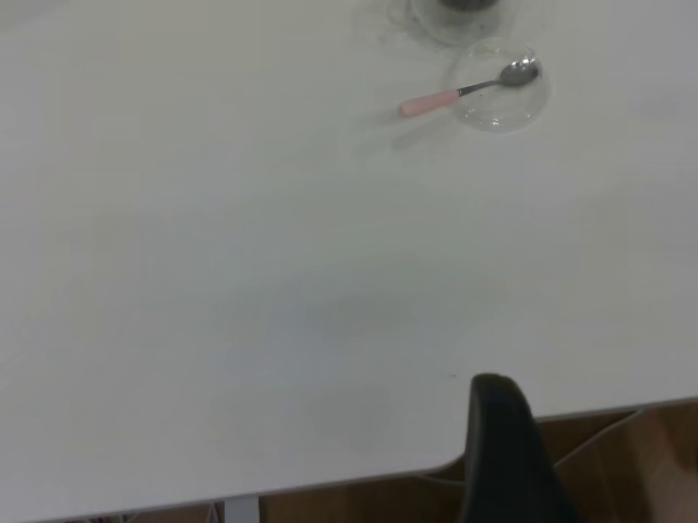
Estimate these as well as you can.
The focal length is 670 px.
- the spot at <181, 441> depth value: 46.1 cm
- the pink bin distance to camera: not found
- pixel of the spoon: <458, 96>
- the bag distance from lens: not in the image
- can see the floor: yes
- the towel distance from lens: towel not found
